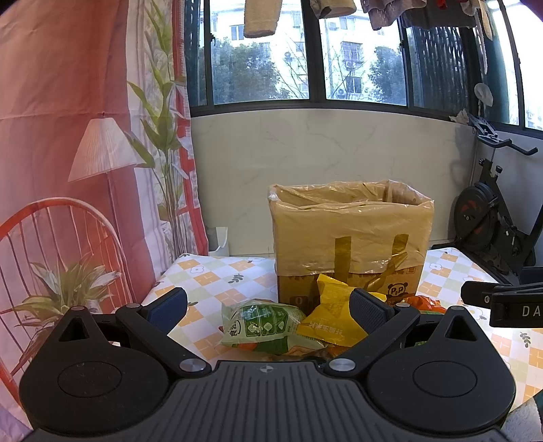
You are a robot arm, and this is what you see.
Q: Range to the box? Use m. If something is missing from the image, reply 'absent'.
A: About 0.42m
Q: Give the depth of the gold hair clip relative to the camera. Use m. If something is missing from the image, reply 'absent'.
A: absent
